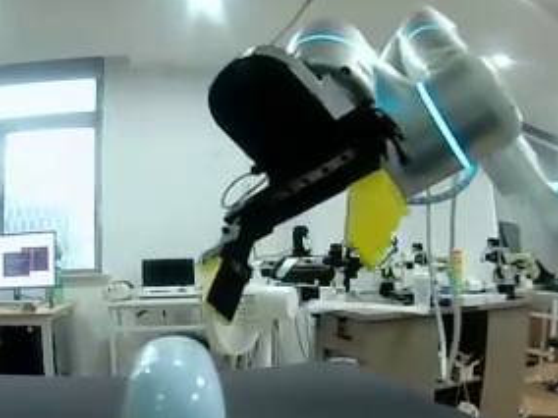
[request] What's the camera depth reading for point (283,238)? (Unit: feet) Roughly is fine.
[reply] 9 feet from the camera.
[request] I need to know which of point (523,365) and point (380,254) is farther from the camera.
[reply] My answer is point (523,365).
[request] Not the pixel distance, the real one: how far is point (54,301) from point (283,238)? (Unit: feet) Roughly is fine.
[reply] Close to 5 feet.
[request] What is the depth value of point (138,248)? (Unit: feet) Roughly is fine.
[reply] Roughly 9 feet.
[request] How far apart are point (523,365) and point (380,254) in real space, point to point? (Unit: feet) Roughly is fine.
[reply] approx 7 feet
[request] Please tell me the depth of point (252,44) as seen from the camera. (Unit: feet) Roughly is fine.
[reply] 9 feet.
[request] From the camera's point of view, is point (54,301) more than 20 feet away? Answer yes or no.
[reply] No
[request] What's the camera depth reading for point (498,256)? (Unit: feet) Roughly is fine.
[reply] 6 feet or so.
